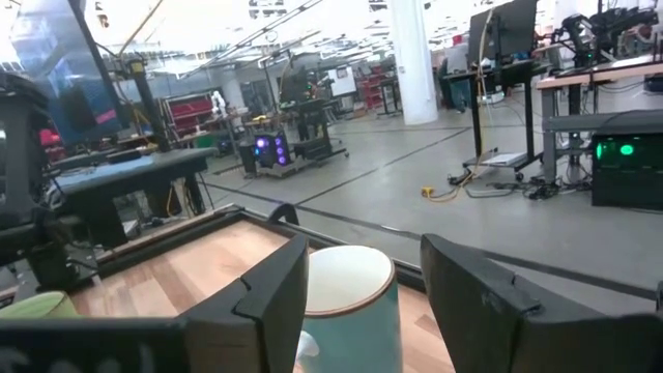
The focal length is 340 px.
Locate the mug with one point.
x=347, y=309

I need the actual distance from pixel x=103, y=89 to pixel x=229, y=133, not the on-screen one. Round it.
4.5m.

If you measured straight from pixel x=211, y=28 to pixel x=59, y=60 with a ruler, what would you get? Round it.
4.7m.

